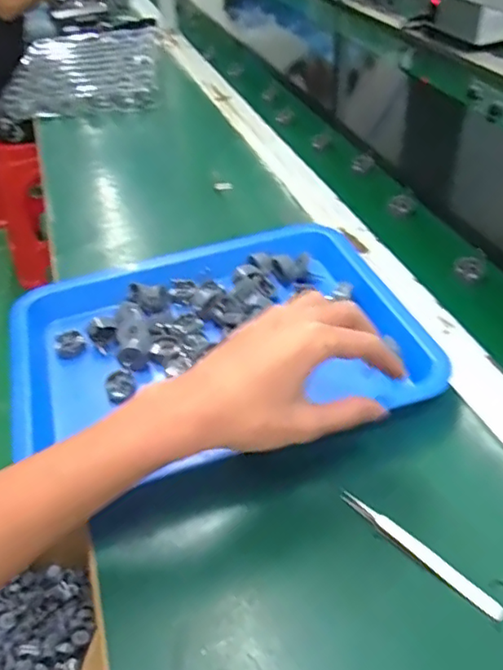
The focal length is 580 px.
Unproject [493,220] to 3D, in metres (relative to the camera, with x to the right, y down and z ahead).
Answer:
(0.782, -0.369, 1.918)

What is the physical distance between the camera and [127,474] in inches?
12.80

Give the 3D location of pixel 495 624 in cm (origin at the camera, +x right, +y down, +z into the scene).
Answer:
(13.8, 16.4, 32.6)

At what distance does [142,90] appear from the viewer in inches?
40.67

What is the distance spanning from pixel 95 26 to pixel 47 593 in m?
1.269

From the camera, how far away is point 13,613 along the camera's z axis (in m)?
0.883

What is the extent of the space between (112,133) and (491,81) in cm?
70.6

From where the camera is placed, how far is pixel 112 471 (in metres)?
0.323

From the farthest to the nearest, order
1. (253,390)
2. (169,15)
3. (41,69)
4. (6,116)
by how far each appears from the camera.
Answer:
(169,15)
(41,69)
(6,116)
(253,390)

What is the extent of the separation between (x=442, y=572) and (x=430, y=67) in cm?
115.3

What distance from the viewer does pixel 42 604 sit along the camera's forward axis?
91.8cm

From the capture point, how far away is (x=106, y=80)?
1136 millimetres

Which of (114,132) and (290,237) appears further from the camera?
(114,132)

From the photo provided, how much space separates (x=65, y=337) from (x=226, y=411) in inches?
10.65

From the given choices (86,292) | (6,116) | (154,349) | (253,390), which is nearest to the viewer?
(253,390)

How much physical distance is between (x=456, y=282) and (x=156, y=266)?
0.308m

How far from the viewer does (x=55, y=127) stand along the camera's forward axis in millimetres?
1040

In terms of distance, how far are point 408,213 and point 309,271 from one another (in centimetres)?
19.1

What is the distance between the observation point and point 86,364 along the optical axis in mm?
524

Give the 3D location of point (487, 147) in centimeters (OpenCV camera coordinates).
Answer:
(70.7, -56.3, 179.1)

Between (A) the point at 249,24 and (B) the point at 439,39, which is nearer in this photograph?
(B) the point at 439,39

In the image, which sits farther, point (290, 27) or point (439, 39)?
point (290, 27)

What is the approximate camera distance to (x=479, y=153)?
1.810m
